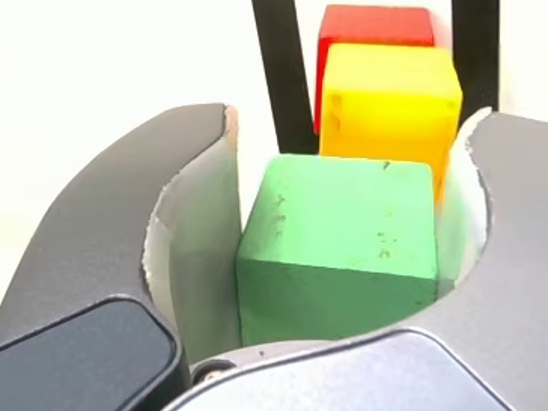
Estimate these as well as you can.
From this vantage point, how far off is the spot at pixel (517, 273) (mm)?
~69mm

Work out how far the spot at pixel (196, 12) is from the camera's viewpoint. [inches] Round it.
~10in

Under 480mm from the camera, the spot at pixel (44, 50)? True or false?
true

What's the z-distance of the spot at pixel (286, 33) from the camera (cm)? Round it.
~25cm

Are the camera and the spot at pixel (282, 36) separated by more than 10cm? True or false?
true

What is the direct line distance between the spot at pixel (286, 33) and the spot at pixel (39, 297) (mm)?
~196mm

